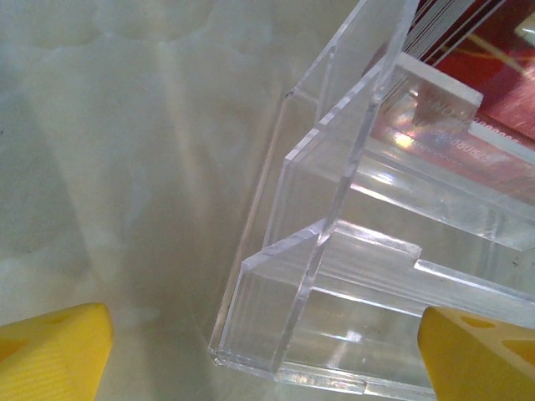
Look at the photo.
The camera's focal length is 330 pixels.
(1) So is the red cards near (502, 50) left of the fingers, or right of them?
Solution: Right
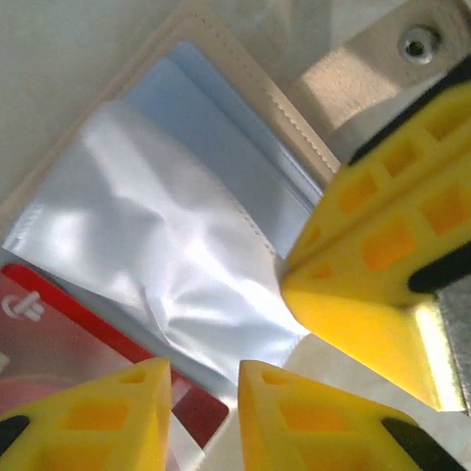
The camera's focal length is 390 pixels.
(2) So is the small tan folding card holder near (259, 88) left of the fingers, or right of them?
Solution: Right
